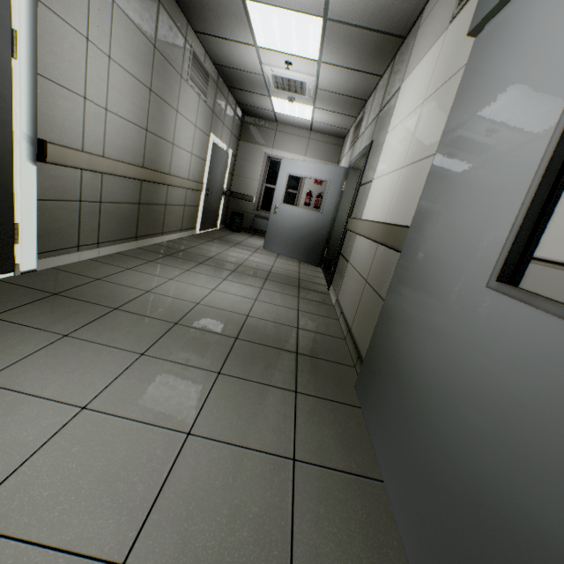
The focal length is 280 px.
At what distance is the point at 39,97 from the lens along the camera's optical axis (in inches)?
89.5

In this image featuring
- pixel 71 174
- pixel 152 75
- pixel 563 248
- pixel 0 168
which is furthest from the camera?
pixel 152 75

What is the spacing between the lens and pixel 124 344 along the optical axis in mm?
1849

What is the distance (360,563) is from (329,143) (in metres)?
8.91

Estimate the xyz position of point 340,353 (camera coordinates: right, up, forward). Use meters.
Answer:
(0.51, -0.62, 2.43)

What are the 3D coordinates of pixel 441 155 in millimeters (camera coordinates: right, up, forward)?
(851, 673, 1501)

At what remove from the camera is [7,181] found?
2.17 meters

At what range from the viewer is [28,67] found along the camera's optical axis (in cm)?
212

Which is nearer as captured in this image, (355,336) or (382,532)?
(382,532)

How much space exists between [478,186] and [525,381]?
759 millimetres

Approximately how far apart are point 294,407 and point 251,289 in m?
2.08

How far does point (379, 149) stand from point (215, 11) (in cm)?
287

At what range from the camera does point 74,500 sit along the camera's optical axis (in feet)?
3.10

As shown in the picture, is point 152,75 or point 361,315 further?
point 152,75

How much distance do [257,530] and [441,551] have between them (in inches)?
23.1

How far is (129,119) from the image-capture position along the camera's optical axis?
339 cm

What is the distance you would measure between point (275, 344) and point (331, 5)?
3710mm

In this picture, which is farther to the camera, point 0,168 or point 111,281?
point 111,281

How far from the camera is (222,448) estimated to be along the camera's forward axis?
1.27 m

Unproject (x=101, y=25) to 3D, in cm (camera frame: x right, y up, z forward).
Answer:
(-172, 245, 269)

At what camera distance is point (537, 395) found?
0.68m

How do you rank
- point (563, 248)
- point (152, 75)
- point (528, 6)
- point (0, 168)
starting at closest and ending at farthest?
point (563, 248), point (528, 6), point (0, 168), point (152, 75)

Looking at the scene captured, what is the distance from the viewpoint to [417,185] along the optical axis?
6.37 feet
